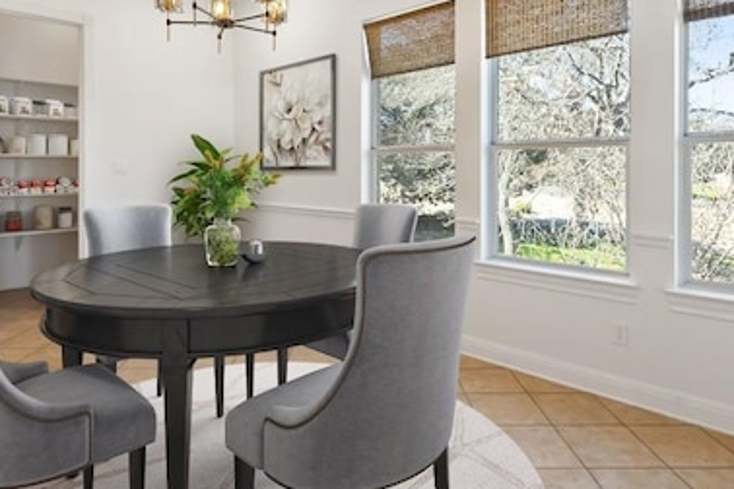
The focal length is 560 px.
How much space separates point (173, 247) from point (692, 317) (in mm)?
2515

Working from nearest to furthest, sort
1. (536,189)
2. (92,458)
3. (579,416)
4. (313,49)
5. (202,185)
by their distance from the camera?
1. (92,458)
2. (202,185)
3. (579,416)
4. (536,189)
5. (313,49)

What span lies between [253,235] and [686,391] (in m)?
3.80

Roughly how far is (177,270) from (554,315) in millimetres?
2148

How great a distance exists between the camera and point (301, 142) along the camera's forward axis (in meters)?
4.75

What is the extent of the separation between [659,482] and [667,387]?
0.73 metres

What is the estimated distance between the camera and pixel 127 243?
2.85 m

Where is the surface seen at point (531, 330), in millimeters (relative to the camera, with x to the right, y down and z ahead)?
(963, 492, 3397)

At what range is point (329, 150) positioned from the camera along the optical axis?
452 centimetres

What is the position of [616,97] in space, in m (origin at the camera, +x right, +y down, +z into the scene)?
(1.34, -0.80, 2.99)

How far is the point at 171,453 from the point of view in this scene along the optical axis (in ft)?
5.18

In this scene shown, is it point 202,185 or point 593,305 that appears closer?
point 202,185

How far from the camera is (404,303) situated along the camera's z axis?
1366 mm

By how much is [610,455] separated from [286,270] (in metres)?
1.57

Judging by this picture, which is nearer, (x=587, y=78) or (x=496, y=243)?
(x=587, y=78)

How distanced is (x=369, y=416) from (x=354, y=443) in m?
0.08

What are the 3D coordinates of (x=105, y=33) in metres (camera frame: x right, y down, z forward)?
(-2.21, -1.79, 4.52)

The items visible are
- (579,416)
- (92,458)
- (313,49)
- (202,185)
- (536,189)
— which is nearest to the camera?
(92,458)

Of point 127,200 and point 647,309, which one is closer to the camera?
point 647,309

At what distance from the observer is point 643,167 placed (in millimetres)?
2850

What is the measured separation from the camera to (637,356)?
2.96m

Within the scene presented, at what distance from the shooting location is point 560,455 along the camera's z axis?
247 cm

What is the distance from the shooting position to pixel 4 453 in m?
1.43
